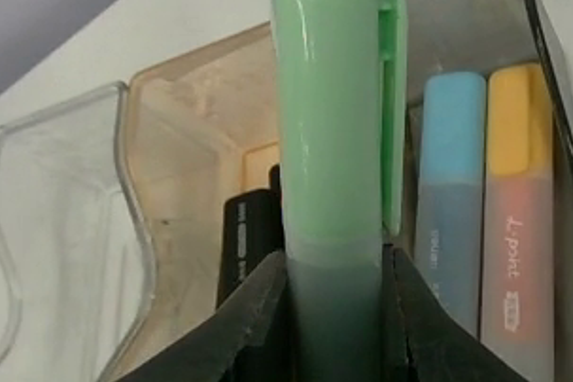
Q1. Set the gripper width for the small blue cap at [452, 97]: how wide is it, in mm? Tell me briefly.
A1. Best guess: 22 mm.

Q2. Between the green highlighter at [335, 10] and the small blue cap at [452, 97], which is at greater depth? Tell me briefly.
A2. I think the small blue cap.

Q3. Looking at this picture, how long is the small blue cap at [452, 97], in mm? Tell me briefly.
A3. Around 41 mm long.

